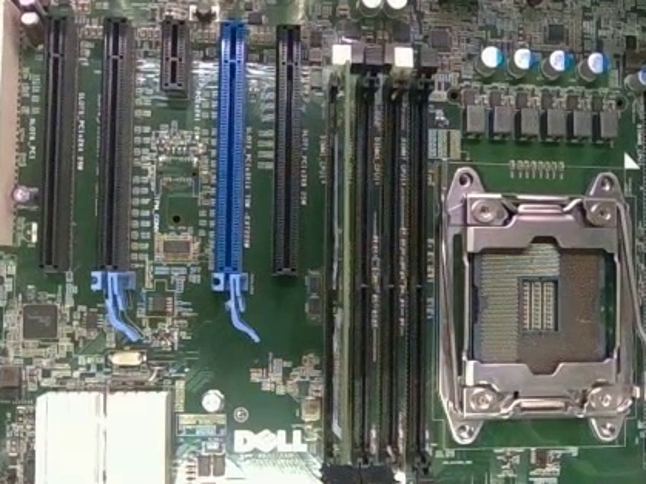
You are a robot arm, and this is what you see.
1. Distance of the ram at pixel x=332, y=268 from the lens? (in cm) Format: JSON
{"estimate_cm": 22.7}
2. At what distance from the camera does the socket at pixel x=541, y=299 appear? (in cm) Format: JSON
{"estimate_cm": 23.0}
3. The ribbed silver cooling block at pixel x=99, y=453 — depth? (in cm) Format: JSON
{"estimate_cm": 21.0}
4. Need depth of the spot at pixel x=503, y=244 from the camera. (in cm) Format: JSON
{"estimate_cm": 22.5}
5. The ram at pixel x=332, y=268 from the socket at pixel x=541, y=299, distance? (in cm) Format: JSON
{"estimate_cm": 8.1}
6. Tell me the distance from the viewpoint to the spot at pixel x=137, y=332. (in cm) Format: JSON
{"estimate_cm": 22.1}
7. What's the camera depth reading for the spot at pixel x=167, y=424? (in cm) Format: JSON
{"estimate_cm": 21.5}
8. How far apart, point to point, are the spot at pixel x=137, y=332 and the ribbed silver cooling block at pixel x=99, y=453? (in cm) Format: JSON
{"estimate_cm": 4.4}
